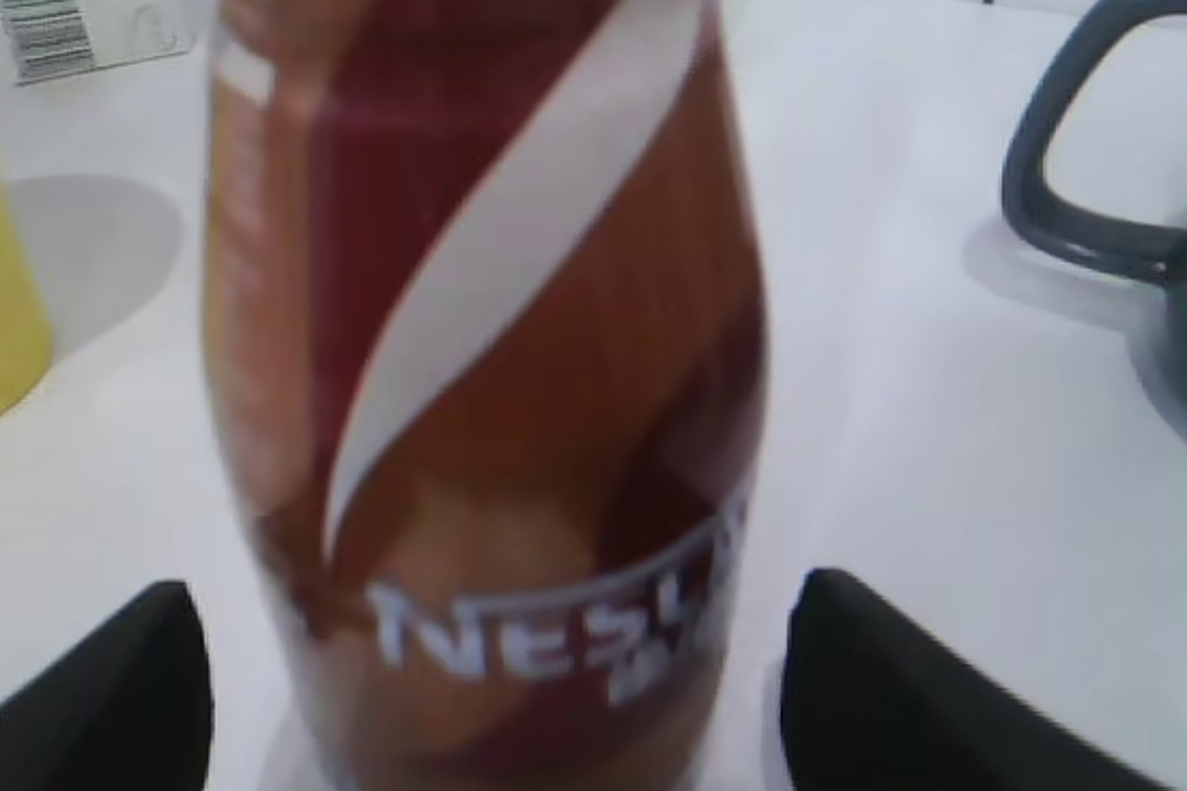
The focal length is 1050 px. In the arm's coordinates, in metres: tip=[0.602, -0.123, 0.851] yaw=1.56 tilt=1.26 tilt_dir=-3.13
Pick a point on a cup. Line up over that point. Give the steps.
Cup: pixel (1149, 254)
Going straight down, the gripper lands at: (509, 754)
Error right in the picture ~ 0.119 m
Error up in the picture ~ 0.090 m
Picture right, in the arm's axes = (cos(yaw), sin(yaw)) = (cos(1.56), sin(1.56)) = (0.011, 1.000)
Picture up, in the arm's axes = (-sin(yaw), cos(yaw)) = (-1.000, 0.011)
Move = error right * picture right + error up * picture up = 0.119 * (0.011, 1.000) + 0.090 * (-1.000, 0.011) = (-0.089, 0.120) m
Target = tip + move = (0.602, -0.123) + (-0.089, 0.120) = (0.513, -0.003) m
Distance to move = sqrt((-0.089)**2 + 0.120**2) = 0.149 m
Lined up before the move (within 0.02 m)? 0.149 >= 0.02, so no
